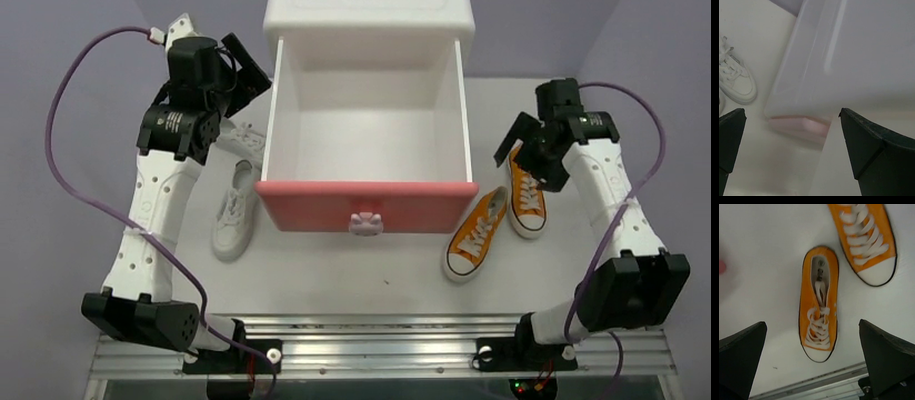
Q1. If the gripper moves 0.4 m in the direction it points, is it still short of the white shoe seen at (722, 65), or not?
A1. no

Q2. For alignment with the white shoe seen at (722, 65), is a rightward move of the end effector required?
A2. no

